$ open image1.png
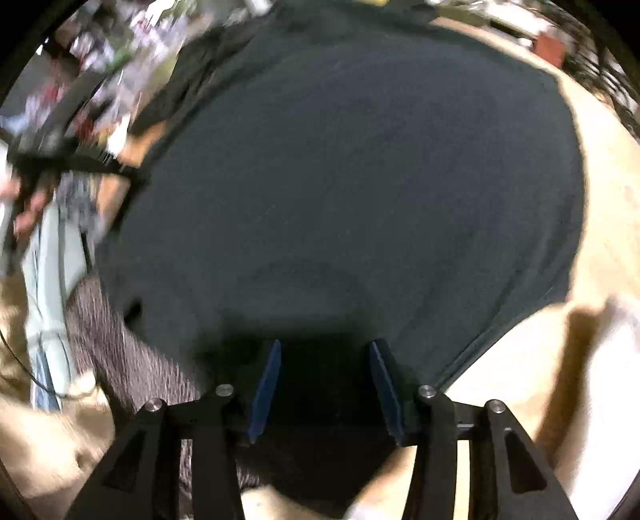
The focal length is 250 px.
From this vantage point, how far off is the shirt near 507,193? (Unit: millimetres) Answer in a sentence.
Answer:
As far as I can tell, the shirt near 507,193 is 124 mm from the camera.
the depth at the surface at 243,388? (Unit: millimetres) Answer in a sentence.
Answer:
From the viewpoint of this photo, the surface at 243,388 is 79 mm away.
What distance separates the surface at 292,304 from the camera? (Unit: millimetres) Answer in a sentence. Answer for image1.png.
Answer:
The distance between the lens and the surface at 292,304 is 129 mm.
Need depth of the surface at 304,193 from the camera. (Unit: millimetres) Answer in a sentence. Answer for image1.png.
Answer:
The distance between the lens and the surface at 304,193 is 132 mm.
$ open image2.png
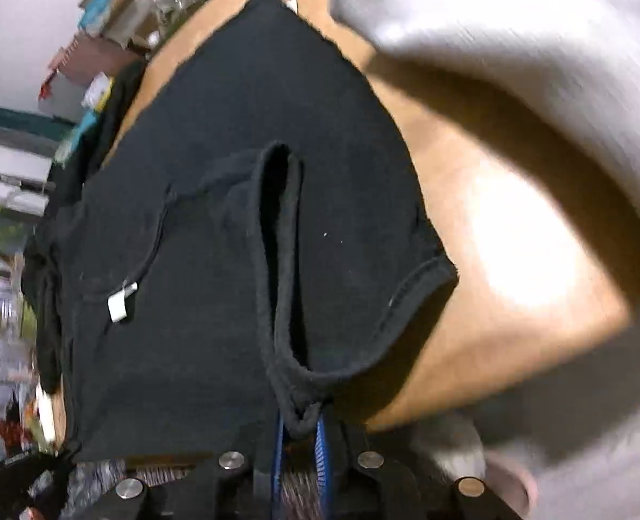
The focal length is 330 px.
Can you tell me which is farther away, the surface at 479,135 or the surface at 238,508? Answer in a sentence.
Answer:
In this photo, of the surface at 479,135 and the surface at 238,508, the more distant one is the surface at 479,135.
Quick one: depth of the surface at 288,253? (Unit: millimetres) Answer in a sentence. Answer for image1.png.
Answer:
Relative to the camera, the surface at 288,253 sits at a depth of 131 mm.
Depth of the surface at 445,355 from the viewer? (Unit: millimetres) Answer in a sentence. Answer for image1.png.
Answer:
The surface at 445,355 lies at roughly 122 mm from the camera.
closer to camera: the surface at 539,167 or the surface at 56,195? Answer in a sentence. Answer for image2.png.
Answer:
Looking at the surface at 539,167 and the surface at 56,195, the camera sits closer to the surface at 539,167.
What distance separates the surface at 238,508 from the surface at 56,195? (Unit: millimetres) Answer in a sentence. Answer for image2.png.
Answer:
A string stretched from the surface at 238,508 to the surface at 56,195 would measure 671 mm.
